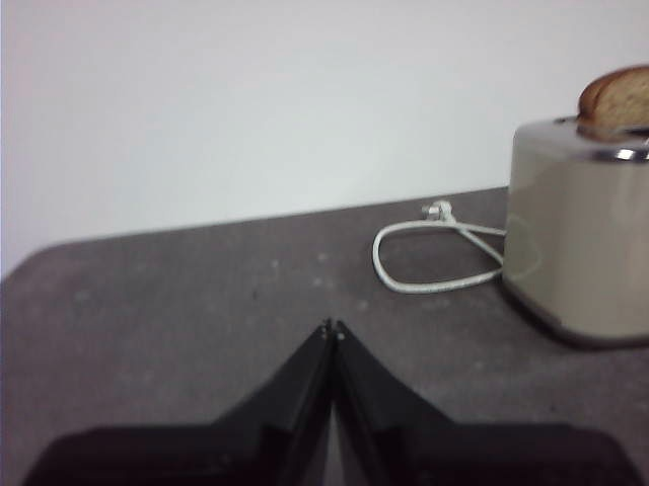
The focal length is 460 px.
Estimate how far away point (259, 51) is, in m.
0.700
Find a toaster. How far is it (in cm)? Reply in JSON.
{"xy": [578, 243], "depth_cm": 36.8}
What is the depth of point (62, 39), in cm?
64.4
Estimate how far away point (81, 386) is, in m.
0.413
